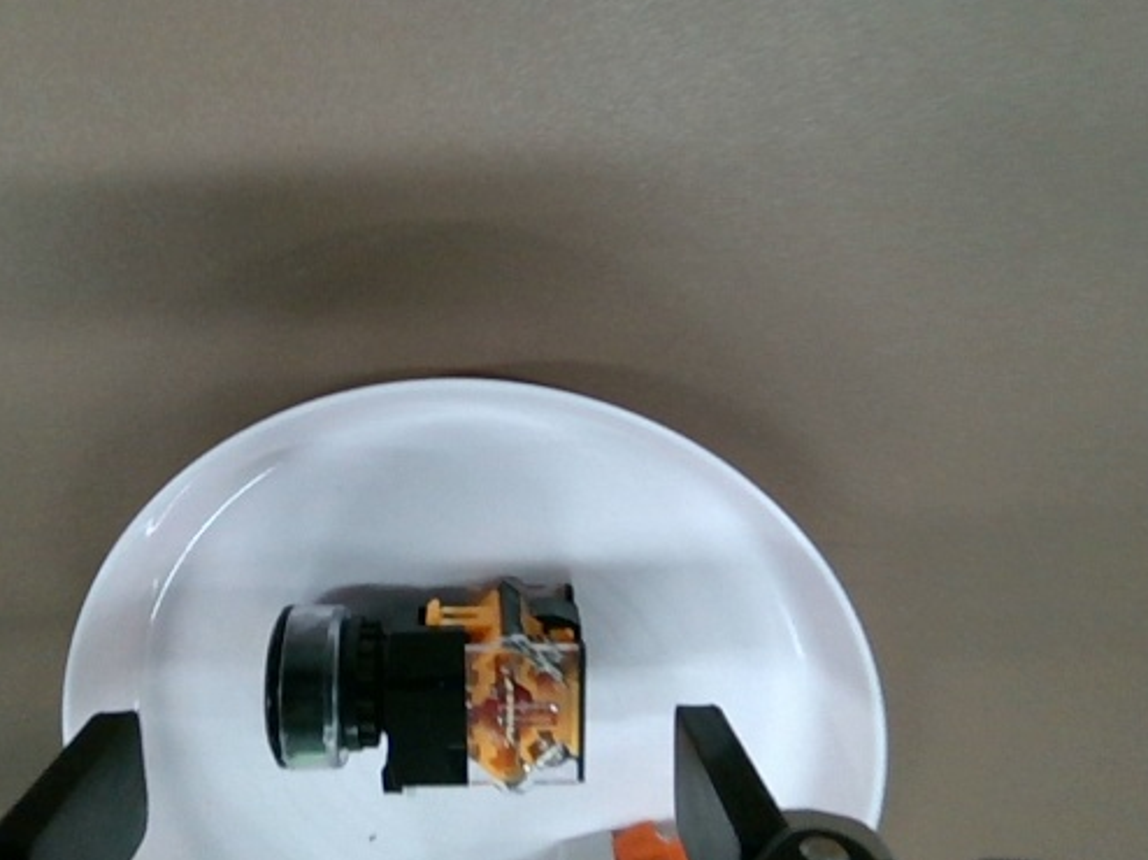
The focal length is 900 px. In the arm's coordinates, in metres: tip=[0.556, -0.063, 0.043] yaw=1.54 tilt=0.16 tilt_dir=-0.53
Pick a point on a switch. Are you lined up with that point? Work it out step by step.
Switch: pixel (428, 684)
Where the gripper would land: (423, 654)
Error right in the image ~ 0.001 m
Error up in the image ~ -0.005 m
Image right, in the arm's axes = (cos(yaw), sin(yaw)) = (cos(1.54), sin(1.54)) = (0.031, 1.000)
Image up, in the arm's axes = (-sin(yaw), cos(yaw)) = (-1.000, 0.031)
Move = error right * image right + error up * image up = 0.001 * (0.031, 1.000) + (-0.005) * (-1.000, 0.031) = (0.005, 0.001) m
Goal = tip + move = (0.556, -0.063) + (0.005, 0.001) = (0.561, -0.062) m
Length of the move = sqrt(0.005**2 + 0.001**2) = 0.005 m
Lined up (within 0.02 m)? 0.005 < 0.02, so yes
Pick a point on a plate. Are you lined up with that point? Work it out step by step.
Plate: pixel (419, 475)
Where the gripper would land: (423, 654)
Error right in the image ~ -0.002 m
Error up in the image ~ 0.033 m
Image right, in the arm's axes = (cos(yaw), sin(yaw)) = (cos(1.54), sin(1.54)) = (0.031, 1.000)
Image up, in the arm's axes = (-sin(yaw), cos(yaw)) = (-1.000, 0.031)
Move = error right * image right + error up * image up = -0.002 * (0.031, 1.000) + 0.033 * (-1.000, 0.031) = (-0.033, -0.001) m
Goal = tip + move = (0.556, -0.063) + (-0.033, -0.001) = (0.523, -0.064) m
Length of the move = sqrt((-0.033)**2 + (-0.001)**2) = 0.033 m
Lined up (within 0.02 m)? 0.033 >= 0.02, so no
